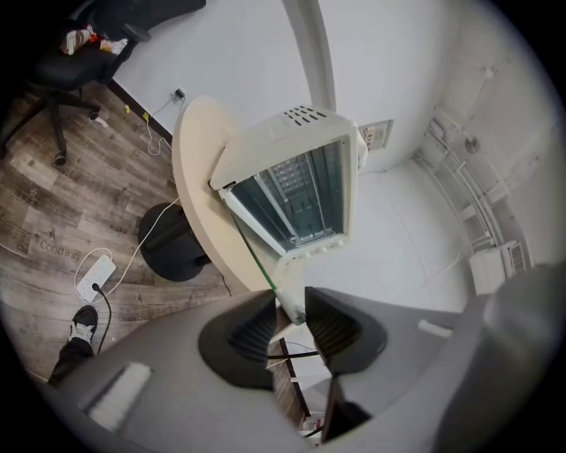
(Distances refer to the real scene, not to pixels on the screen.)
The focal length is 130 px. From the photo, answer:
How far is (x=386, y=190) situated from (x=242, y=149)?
2165 mm

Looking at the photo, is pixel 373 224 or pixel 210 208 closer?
pixel 210 208

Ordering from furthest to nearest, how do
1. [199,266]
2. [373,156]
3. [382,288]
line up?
[373,156] → [382,288] → [199,266]

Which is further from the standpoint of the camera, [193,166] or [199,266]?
[199,266]

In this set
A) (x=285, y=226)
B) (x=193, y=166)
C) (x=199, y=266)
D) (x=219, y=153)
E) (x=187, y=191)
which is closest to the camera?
(x=187, y=191)

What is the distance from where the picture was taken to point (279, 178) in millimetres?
480

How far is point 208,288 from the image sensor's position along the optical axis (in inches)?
35.26

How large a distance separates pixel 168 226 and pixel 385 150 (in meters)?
2.359

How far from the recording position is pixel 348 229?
1.291 ft

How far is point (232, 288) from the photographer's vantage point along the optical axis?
45.42 inches

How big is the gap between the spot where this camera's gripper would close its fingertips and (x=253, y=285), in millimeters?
180

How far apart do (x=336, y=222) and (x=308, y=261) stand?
1.354m

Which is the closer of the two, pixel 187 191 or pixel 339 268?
pixel 187 191

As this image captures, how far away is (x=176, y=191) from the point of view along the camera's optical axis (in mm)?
885

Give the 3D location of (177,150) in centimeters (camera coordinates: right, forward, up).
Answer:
(-18.4, 17.3, 12.6)

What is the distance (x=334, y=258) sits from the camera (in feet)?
5.254

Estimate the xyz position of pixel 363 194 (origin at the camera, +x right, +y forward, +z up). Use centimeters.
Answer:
(113.6, 174.9, 44.1)

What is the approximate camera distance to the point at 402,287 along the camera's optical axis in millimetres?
1252

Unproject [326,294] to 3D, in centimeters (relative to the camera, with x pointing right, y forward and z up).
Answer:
(3.2, 9.4, -5.4)

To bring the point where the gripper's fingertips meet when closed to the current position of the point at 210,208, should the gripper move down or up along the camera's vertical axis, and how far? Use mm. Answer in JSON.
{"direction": "up", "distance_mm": 82}

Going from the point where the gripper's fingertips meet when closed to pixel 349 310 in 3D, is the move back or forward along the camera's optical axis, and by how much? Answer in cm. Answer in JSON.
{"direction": "back", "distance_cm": 4.7}

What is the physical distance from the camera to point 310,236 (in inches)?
18.13

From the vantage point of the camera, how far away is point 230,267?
0.213 m

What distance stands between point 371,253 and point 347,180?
5.391 feet

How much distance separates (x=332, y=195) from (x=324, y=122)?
0.711 ft

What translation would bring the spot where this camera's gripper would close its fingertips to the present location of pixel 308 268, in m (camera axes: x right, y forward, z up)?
(0.284, 1.547, -0.514)

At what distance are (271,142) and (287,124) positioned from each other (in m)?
0.069
